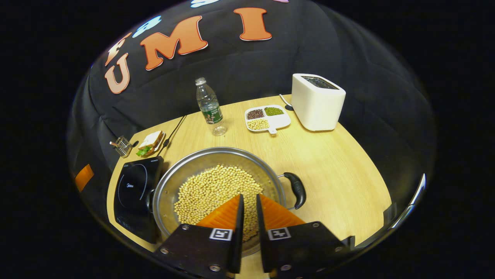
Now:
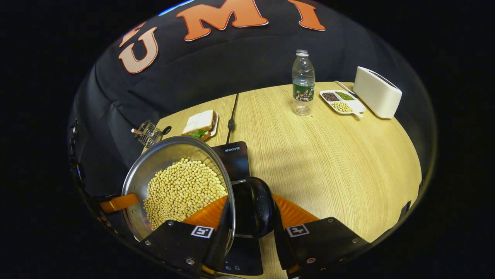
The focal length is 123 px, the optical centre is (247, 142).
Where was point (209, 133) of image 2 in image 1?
[153, 149]
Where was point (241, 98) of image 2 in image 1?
[185, 120]
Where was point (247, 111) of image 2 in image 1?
[182, 132]
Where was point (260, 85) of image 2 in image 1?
hidden
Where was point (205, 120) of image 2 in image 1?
[152, 139]
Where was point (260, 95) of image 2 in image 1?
[199, 117]
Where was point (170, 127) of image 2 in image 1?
[138, 141]
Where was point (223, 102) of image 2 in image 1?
[174, 123]
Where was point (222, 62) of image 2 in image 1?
[173, 89]
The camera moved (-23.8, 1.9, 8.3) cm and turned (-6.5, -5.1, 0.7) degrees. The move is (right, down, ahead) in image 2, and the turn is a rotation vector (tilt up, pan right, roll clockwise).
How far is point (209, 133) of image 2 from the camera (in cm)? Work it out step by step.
Match in image 1: (153, 149)
Lens distortion: too large to triangulate
Depth: about 35.2 cm
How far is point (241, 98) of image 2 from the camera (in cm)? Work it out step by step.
Match in image 1: (185, 120)
Lens distortion: too large to triangulate
Depth: about 48.9 cm
